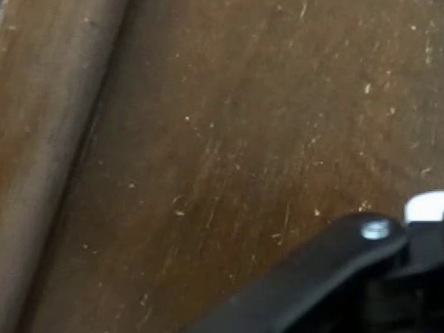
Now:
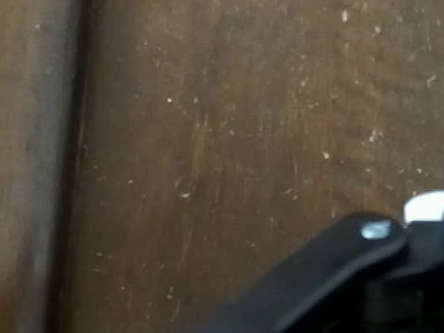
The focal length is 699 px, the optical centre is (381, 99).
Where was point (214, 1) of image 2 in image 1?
[253, 36]
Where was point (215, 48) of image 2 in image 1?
[243, 81]
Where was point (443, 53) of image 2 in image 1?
[442, 151]
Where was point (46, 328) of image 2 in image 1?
[20, 307]
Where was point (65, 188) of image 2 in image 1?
[68, 177]
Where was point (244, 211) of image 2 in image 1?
[230, 243]
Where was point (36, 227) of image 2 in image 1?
[37, 214]
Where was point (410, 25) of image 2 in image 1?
[421, 116]
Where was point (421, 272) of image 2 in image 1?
on the gripper
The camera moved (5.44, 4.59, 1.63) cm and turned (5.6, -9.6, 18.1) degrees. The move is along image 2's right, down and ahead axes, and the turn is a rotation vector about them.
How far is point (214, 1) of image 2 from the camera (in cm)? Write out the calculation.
Same point in image 1: (253, 36)
Lens distortion: small
Without the rotation = (253, 36) rotated by (-5.6, 9.6, -18.1) degrees = (368, 128)
Disparity in x = 368 - 214 = 154 px
Pixels from centre = 368 - 381 = -13 px
Depth = (focal length · move right - pixels from centre · move ahead) / disparity = (699 · 5.44 - (-13) · 1.63) / 154 = (3802.56 - (-21.19)) / 154 = 3823.75 / 154 = 24.8 cm
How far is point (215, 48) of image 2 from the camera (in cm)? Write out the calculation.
Same point in image 1: (243, 81)
Lens distortion: small
Without the rotation = (243, 81) rotated by (-5.6, 9.6, -18.1) degrees = (372, 173)
Disparity in x = 372 - 215 = 157 px
Pixels from centre = 372 - 381 = -9 px
Depth = (focal length · move right - pixels from centre · move ahead) / disparity = (699 · 5.44 - (-9) · 1.63) / 157 = (3802.56 - (-14.67)) / 157 = 3817.23 / 157 = 24.3 cm
